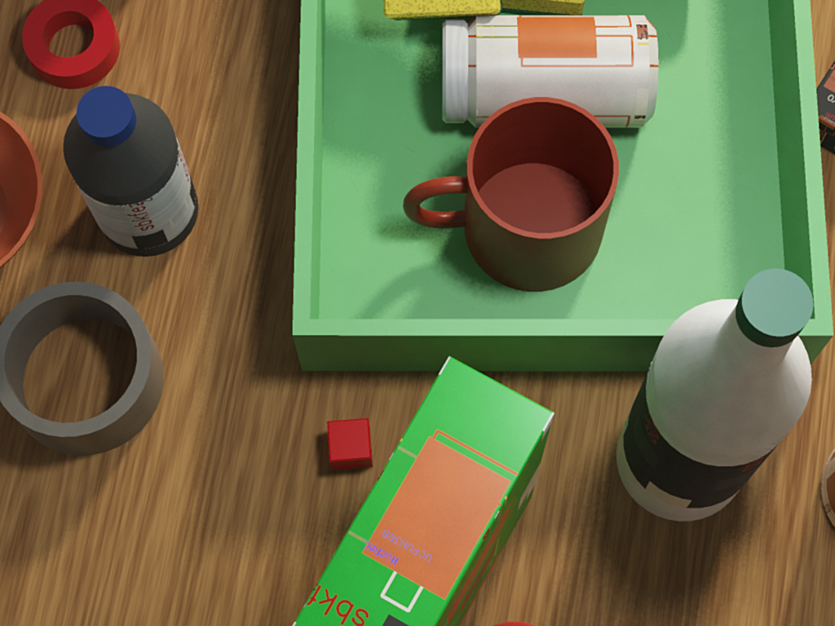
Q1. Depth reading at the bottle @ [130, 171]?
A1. Looking through the camera, the bottle @ [130, 171] is about 95.5 centimeters away.

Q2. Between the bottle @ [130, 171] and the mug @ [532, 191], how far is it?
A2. The real-world distance between the mug @ [532, 191] and the bottle @ [130, 171] is approximately 25.3 centimeters.

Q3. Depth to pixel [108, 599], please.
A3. The distance between the lens and pixel [108, 599] is 99.9 centimeters.

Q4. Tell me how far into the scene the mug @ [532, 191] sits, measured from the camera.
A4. In camera coordinates, the mug @ [532, 191] has a depth of 106.4 centimeters.

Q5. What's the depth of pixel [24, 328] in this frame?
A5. The distance between the lens and pixel [24, 328] is 101.2 centimeters.

